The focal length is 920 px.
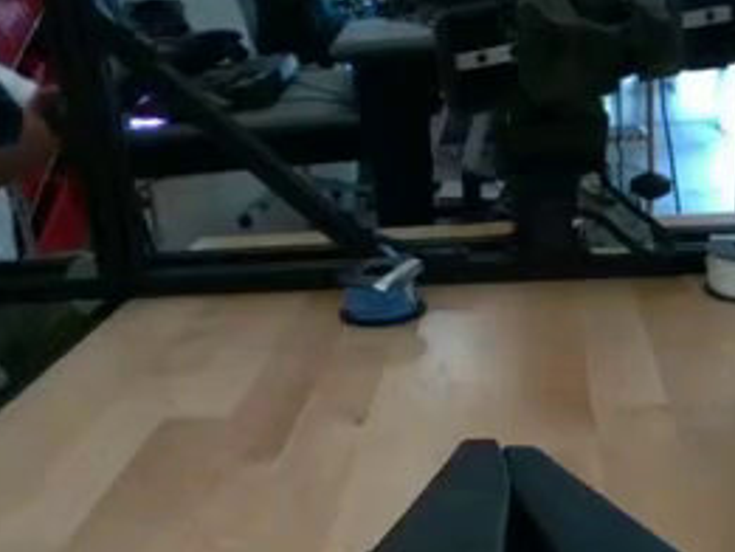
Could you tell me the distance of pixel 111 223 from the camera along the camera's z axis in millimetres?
781

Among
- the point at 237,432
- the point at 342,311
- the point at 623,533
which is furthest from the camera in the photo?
the point at 342,311

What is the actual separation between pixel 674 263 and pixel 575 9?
255 millimetres

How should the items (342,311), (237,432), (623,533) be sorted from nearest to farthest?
(623,533), (237,432), (342,311)

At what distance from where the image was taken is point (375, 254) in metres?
0.782

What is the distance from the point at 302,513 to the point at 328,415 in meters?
0.108

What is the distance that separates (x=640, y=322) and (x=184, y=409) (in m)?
0.334

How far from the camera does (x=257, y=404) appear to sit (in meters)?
0.598

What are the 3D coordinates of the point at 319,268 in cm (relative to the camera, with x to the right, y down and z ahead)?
(-4.0, -0.5, 78.5)

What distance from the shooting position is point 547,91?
0.601 meters

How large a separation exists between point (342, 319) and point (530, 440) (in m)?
0.252

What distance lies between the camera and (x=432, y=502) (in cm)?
8.7

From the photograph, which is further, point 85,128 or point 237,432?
point 85,128

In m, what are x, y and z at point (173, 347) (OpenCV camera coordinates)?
(-0.148, 0.056, 0.707)

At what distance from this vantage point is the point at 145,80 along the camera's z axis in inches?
30.24

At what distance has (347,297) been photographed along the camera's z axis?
713 mm

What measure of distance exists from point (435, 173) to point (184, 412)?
22.02 inches

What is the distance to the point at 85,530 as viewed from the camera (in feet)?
1.540

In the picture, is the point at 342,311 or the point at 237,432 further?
the point at 342,311

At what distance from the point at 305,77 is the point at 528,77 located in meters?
0.758

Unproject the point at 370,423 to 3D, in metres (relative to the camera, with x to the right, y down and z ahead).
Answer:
(0.002, 0.091, 0.556)

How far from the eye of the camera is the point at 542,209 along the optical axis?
2.408 ft
